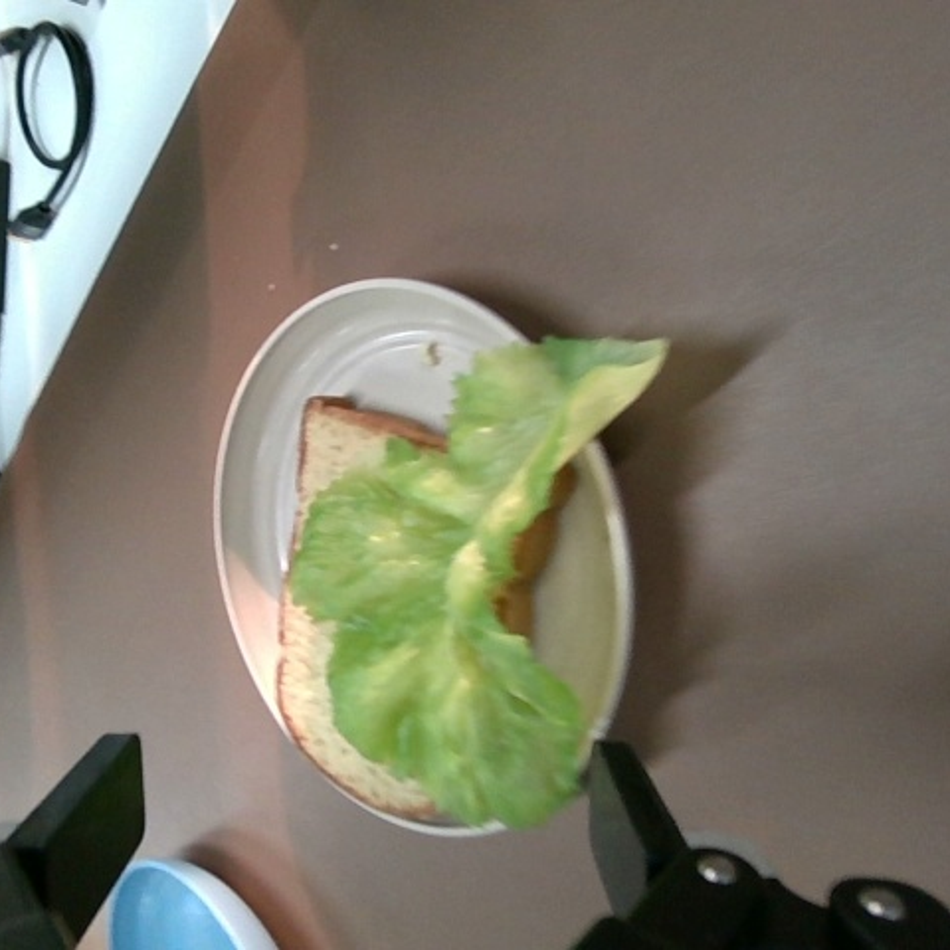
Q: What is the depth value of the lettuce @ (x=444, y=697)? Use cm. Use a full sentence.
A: The estimated depth of the lettuce from the camera is 23.7 centimetres.
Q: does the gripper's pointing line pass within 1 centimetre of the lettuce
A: nope
